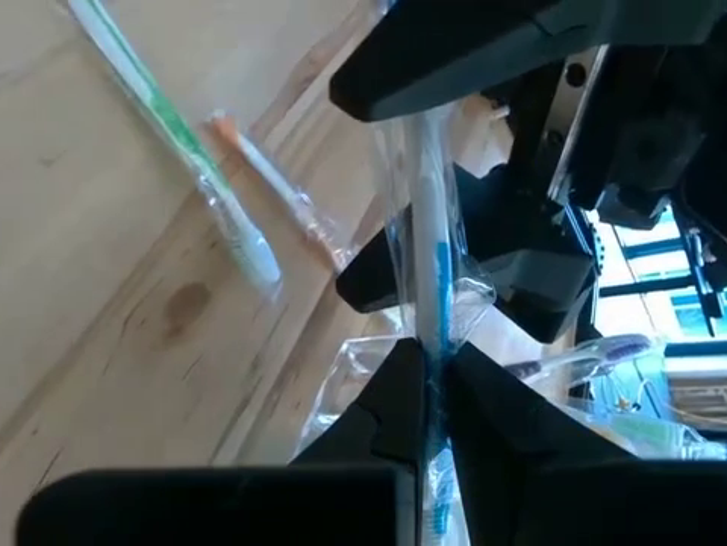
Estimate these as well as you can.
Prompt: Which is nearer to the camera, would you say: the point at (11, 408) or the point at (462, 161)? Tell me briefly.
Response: The point at (11, 408) is closer.

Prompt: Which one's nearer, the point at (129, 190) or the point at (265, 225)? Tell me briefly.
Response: The closer one is the point at (129, 190).

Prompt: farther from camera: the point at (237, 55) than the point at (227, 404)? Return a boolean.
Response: true

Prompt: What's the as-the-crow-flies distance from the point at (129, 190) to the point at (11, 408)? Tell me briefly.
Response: The distance is about 99 millimeters.

